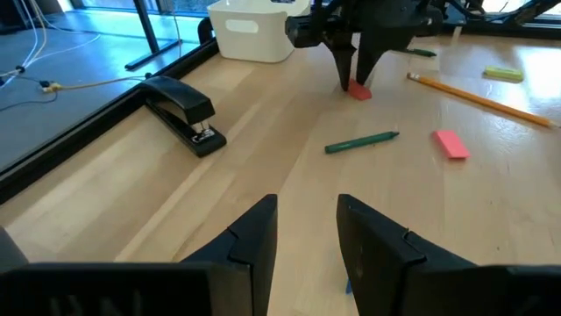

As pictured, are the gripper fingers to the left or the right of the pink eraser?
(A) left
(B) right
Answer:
A
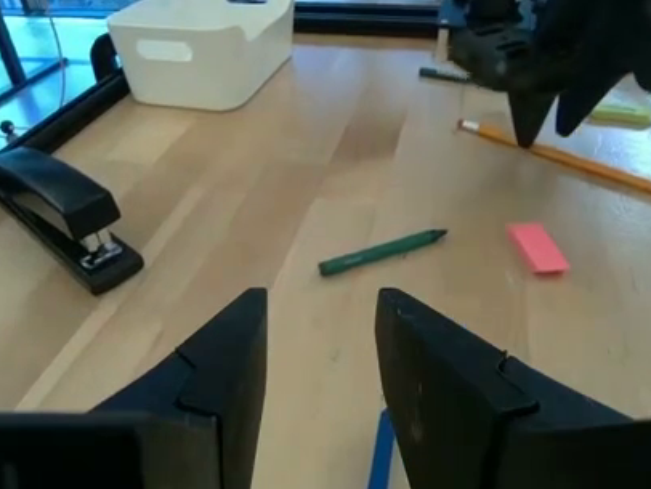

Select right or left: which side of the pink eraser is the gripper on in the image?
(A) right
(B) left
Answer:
B
